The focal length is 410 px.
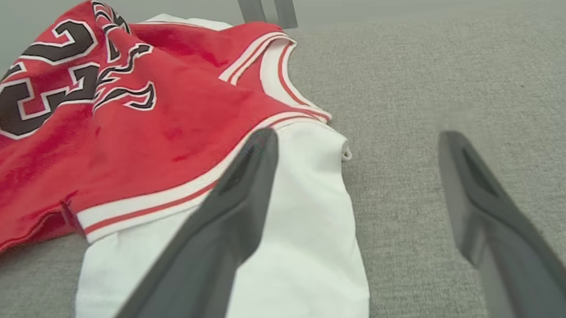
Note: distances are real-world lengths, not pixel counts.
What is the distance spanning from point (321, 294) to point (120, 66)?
22.8 cm

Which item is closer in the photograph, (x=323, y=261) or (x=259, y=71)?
(x=323, y=261)

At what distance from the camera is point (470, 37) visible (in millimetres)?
325

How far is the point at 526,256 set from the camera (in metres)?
0.068

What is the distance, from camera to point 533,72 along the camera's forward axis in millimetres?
267

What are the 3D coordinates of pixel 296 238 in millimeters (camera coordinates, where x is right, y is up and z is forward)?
(7, -37, 198)

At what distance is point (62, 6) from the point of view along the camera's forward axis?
2.483 ft

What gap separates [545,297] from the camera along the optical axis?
0.061 metres

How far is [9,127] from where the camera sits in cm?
31.0

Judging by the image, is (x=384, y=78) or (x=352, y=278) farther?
(x=384, y=78)

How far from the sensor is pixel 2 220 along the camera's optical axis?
9.97 inches

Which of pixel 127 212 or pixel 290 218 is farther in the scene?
pixel 127 212

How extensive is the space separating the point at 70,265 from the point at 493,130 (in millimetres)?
247

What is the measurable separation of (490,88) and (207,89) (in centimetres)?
19.1

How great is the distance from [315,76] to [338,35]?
0.287ft

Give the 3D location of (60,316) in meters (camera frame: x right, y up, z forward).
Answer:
(-0.103, -0.073, 0.213)

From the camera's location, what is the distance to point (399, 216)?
0.204 m

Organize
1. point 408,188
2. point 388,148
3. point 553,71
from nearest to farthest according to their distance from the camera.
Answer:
point 408,188 → point 388,148 → point 553,71

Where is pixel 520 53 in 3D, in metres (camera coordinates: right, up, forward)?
(0.187, 0.082, 0.289)

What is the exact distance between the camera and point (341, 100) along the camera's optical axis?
0.933ft

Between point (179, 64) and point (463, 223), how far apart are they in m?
0.236

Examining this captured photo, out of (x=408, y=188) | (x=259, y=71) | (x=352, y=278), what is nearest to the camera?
(x=352, y=278)
